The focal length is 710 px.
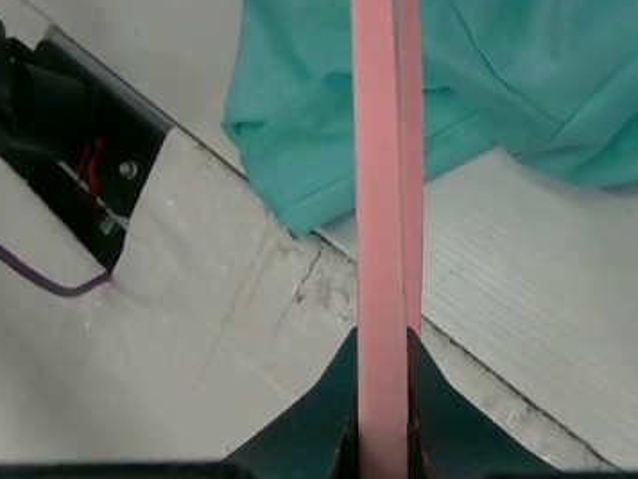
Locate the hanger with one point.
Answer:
(382, 61)

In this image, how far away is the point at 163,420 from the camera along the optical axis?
49.9cm

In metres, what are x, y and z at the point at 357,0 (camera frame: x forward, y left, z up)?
(0.110, -0.006, 0.037)

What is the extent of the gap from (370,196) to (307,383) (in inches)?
13.37

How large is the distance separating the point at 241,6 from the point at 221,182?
12.8 cm

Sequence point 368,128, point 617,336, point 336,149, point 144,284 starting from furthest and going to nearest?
point 144,284 → point 336,149 → point 617,336 → point 368,128

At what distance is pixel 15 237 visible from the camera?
638mm

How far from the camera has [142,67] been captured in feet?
1.855

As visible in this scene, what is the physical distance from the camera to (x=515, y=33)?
1.145ft

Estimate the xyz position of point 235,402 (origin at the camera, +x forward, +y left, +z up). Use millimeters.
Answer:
(461, 53, -105)

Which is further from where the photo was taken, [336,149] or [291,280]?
[291,280]

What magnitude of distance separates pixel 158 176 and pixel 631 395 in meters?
0.355

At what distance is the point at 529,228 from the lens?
0.357 meters

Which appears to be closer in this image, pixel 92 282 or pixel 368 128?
pixel 368 128

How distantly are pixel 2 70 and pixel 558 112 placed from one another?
0.364m

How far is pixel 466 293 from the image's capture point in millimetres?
375

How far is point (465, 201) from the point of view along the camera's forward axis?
38.1cm

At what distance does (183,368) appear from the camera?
49.3 centimetres
